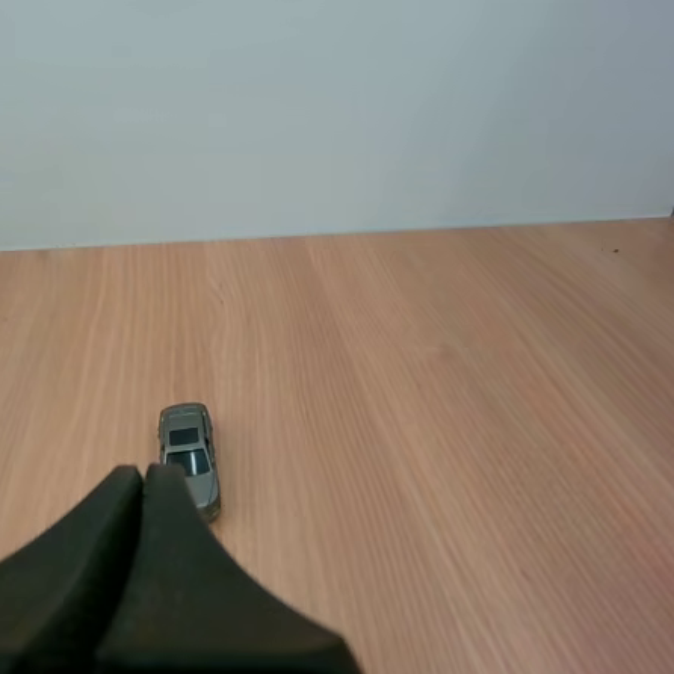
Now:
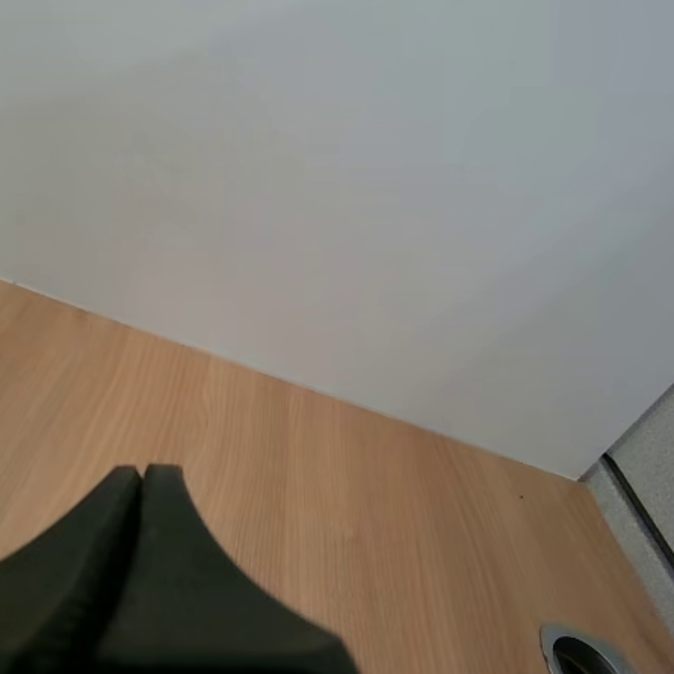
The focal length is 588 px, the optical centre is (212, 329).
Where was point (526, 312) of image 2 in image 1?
[538, 25]
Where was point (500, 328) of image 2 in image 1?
[515, 61]
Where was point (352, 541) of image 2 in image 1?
[442, 357]
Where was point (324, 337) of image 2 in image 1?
[317, 164]
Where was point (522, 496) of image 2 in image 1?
[616, 250]
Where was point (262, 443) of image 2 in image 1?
[293, 300]
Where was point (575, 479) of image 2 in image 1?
[668, 215]
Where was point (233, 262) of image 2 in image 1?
[178, 116]
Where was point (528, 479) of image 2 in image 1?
[614, 233]
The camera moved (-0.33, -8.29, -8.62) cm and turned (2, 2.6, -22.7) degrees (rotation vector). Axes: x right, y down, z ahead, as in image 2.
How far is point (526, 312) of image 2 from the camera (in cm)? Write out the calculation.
Match in image 1: (538, 25)
Lens distortion: small
Corrected for the turn = (538, 25) rotated by (-2, -2.6, 22.7) degrees = (584, 195)
Disparity in y = 195 - 312 = -117 px
Pixels from centre = 195 - 329 = -134 px
Depth = (focal length * move down - pixels from centre * move ahead) / disparity = (588 * (-8.29) - (-134) * (-8.62)) / (-117) = (-4874.52 - 1155.08) / (-117) = -6029.6 / (-117) = 51.5 cm
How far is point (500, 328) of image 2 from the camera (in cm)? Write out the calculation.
Match in image 1: (515, 61)
Lens distortion: small
Corrected for the turn = (515, 61) rotated by (-2, -2.6, 22.7) degrees = (552, 218)
Disparity in y = 218 - 328 = -110 px
Pixels from centre = 218 - 329 = -111 px
Depth = (focal length * move down - pixels from centre * move ahead) / disparity = (588 * (-8.29) - (-111) * (-8.62)) / (-110) = (-4874.52 - 956.82) / (-110) = -5831.34 / (-110) = 53.0 cm
